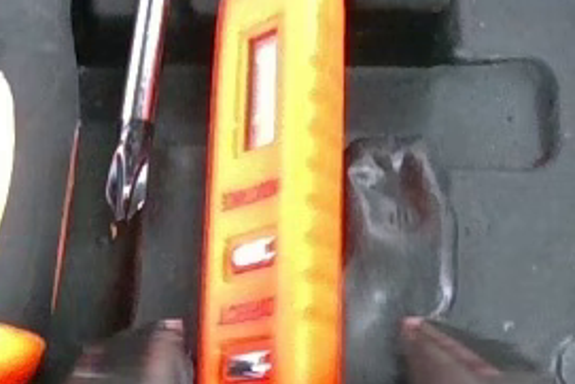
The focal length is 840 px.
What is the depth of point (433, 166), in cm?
11.6
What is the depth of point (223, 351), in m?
0.105
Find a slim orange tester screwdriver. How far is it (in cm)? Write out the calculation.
Position in the image: (270, 113)
Edge pixels: (213, 112), (342, 118)
Apparent span = √((342 - 213)² + (118 - 112)²) = 129 px
Physical span ≈ 1.8 cm
Distance = focal length · physical span / apparent span = 840 · 1.8 / 129 = 11.7 cm
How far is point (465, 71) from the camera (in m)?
0.127
